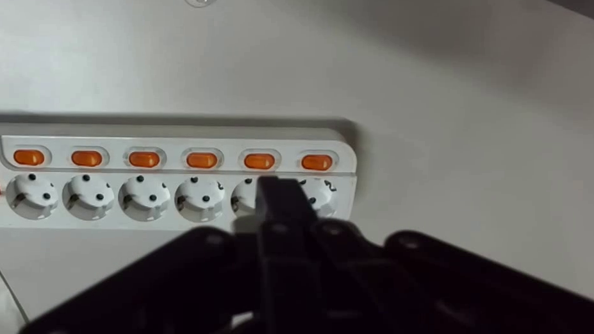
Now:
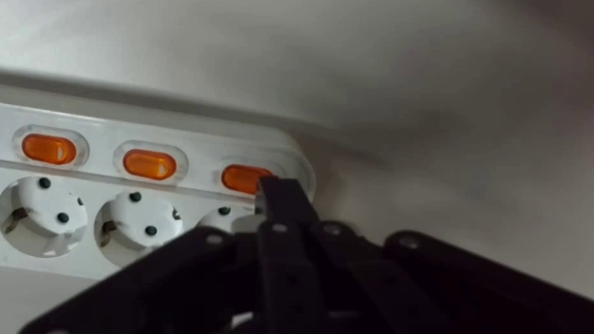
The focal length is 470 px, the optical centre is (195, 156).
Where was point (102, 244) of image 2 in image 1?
[235, 210]
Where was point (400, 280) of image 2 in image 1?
on the gripper
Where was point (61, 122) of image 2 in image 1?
[207, 144]
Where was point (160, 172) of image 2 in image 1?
[266, 165]
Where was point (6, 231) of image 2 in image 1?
[179, 210]
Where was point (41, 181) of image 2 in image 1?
[192, 179]
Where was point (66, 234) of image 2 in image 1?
[209, 208]
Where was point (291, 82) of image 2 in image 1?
[333, 98]
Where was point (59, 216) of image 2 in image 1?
[203, 198]
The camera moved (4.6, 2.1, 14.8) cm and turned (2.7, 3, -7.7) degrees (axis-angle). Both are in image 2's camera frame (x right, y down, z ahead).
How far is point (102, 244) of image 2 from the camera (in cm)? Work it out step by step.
Same point in image 1: (235, 210)
Lens distortion: small
Without the rotation = (235, 210) rotated by (-2.7, -3, 7.7) degrees = (201, 236)
Shift in x = 201 − 102 = 99 px
Pixels from centre = 201 − 195 = 6 px
Depth = (focal length × move right − pixels from centre × move ahead) ÷ shift = (470 × 4.6 − 6 × 14.8) ÷ 99 = (2162 − 88.8) ÷ 99 = 2073.2 ÷ 99 = 20.9 cm
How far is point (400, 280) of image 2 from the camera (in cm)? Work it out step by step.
Same point in image 1: it moves with the camera, so can't triangulate
Depth ≈ 9.8 cm
